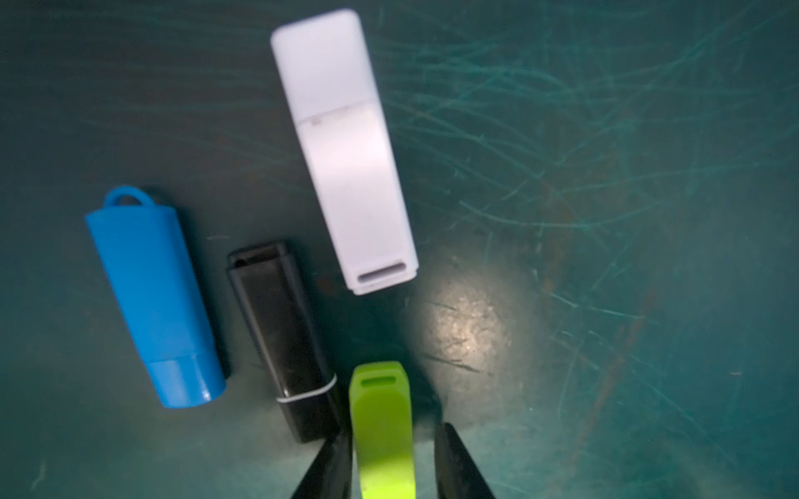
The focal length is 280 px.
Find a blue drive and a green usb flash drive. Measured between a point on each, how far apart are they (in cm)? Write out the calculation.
Blue drive: pixel (137, 234), depth ~ 6.7 cm
Green usb flash drive: pixel (378, 385), depth ~ 7.9 cm
Offset across the image ~ 7.0 cm
Depth offset = 7.9 - 6.7 = 1.2 cm
Total distance = sqrt(offset across the image**2 + depth offset**2) = sqrt(7.0**2 + 1.2**2) = 7.1 cm
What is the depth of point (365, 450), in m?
0.084
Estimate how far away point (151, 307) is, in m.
0.071
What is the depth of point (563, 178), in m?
0.077
